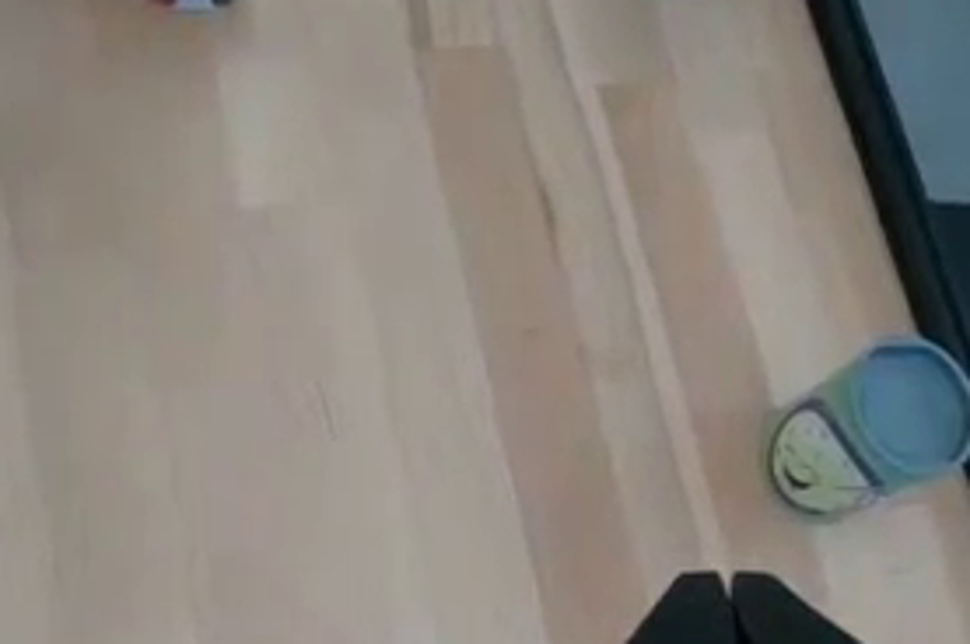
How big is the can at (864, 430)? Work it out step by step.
Physical span ≈ 10.0 cm
Edges: (770, 478), (968, 379)
Apparent span = √((968 - 770)² + (478 - 379)²) = 221 px
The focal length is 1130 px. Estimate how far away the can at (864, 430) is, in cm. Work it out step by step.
Depth = focal length × physical span / apparent span = 1130 × 10.0 / 221 = 51.1 cm
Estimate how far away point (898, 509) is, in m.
0.569
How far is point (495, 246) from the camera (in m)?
0.538
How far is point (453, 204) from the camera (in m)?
0.537
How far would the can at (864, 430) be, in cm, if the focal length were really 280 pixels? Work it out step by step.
Depth = focal length × physical span / apparent span = 280 × 10.0 / 221 = 12.7 cm
